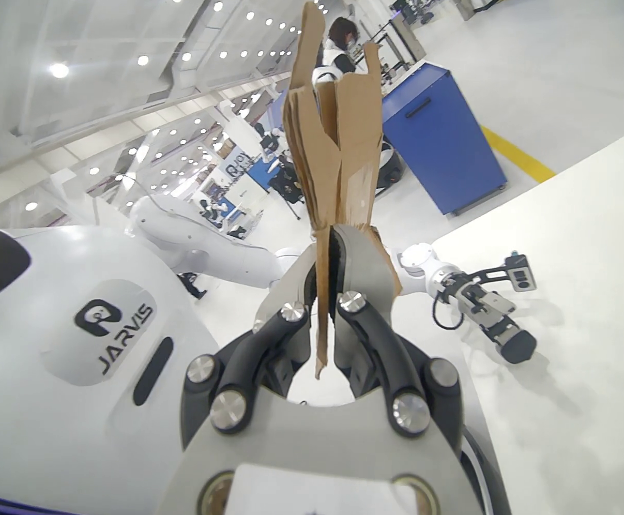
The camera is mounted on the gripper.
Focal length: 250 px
What is the distance between the camera and point [410, 227]? 197.8 centimetres
Point [247, 61] vs point [454, 512]: how much deeper into the scene is the first? 552.5 centimetres
Give me the depth of point [106, 299]. 22.8 centimetres
